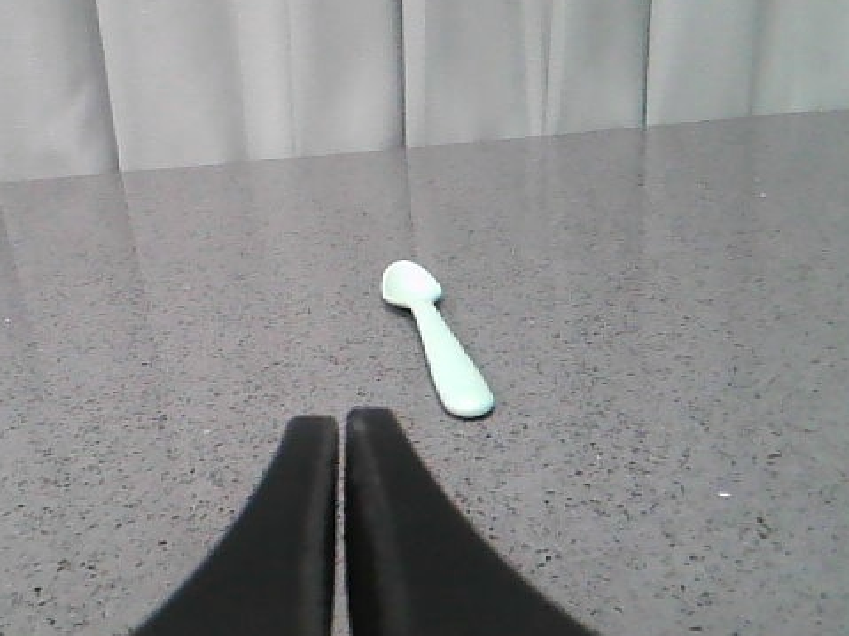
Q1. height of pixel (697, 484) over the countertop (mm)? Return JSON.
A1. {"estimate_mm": 0}

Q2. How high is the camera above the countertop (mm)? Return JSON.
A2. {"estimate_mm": 198}

